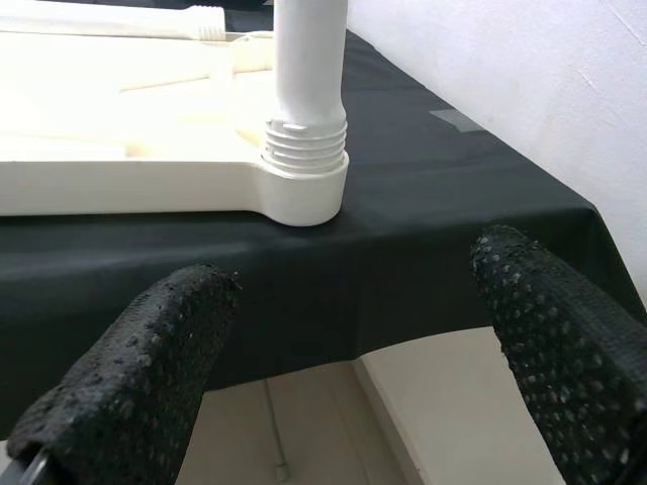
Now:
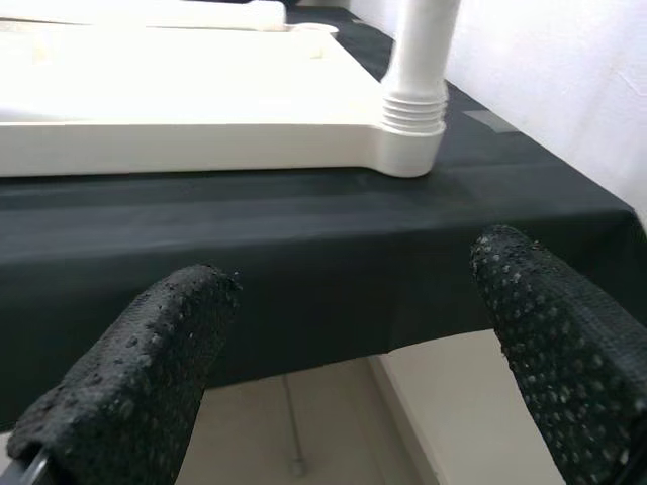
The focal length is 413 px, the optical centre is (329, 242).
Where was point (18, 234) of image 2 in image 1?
out of view
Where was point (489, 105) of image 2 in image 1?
[456, 104]
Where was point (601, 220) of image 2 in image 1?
[563, 220]
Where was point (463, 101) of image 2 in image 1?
[430, 100]
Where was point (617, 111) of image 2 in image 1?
[578, 109]
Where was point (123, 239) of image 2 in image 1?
[65, 261]
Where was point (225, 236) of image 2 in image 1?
[174, 253]
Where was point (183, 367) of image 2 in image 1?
on the gripper
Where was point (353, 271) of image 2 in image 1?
[310, 283]
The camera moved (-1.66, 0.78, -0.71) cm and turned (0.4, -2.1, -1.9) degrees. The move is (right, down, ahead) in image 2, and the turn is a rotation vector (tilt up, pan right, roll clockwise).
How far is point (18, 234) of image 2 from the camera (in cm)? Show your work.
Match in image 1: out of view, so can't triangulate
Depth ≈ 21.7 cm
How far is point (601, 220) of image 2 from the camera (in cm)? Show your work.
Match in image 1: (563, 220)
Lens distortion: small
Without the rotation = (563, 220) rotated by (-0.4, 2.1, 1.9) degrees = (584, 231)
Disparity in x = 584 - 601 = -17 px
Pixels from centre = 584 - 329 = 255 px
Depth = (focal length · move right - pixels from centre · move ahead) / disparity = (413 · (-1.66) - 255 · (-0.71)) / (-17) = (-685.58 - (-181.05)) / (-17) = -504.53 / (-17) = 29.7 cm
